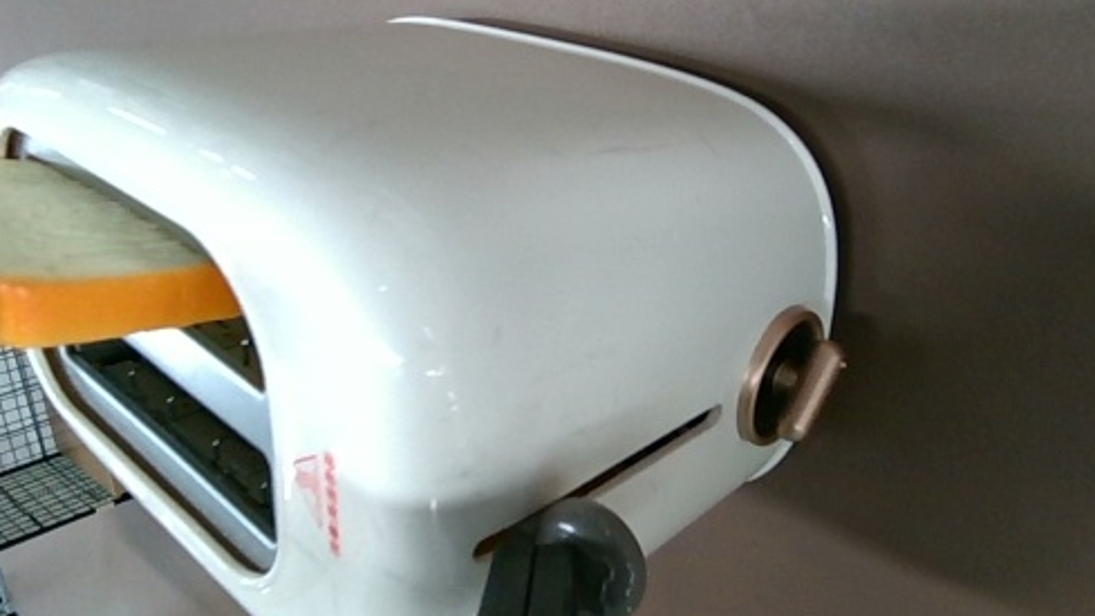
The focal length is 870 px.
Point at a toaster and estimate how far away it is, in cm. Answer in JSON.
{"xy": [527, 265], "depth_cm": 16.9}
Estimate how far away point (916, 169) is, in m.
0.243
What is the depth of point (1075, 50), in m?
0.210
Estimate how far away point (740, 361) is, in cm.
22.1
